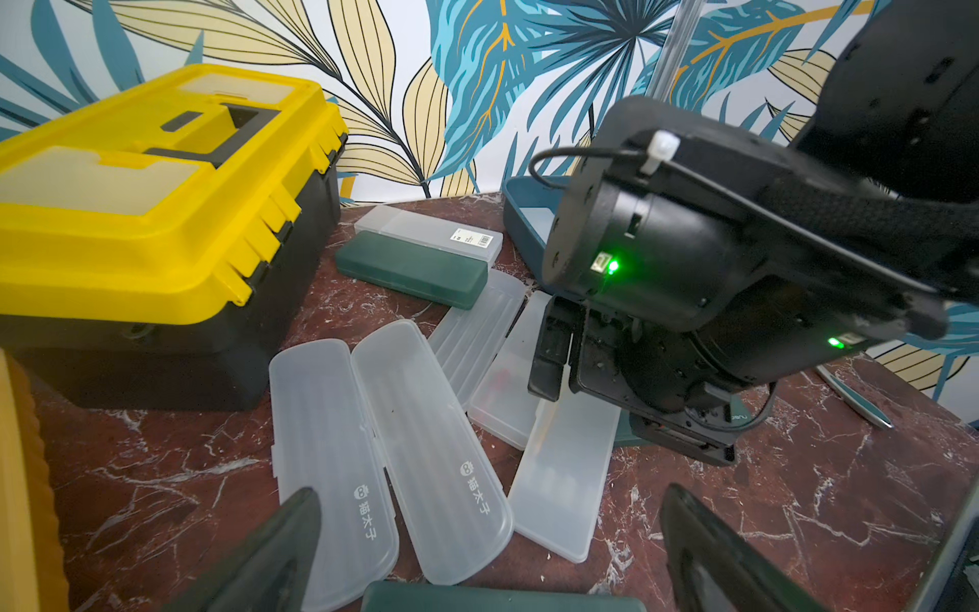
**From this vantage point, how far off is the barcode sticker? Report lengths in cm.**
I'd estimate 49.7 centimeters.

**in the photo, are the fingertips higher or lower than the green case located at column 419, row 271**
In the photo, the fingertips appear lower than the green case located at column 419, row 271.

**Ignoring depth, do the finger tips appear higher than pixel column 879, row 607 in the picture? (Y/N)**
Y.

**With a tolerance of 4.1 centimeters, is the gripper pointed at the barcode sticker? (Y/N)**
N.

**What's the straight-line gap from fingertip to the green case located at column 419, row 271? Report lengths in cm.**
I estimate 35.9 centimeters.

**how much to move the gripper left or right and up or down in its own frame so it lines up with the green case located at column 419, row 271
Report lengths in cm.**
It's 8.6 centimeters to the left and 7.3 centimeters down in the gripper's frame.

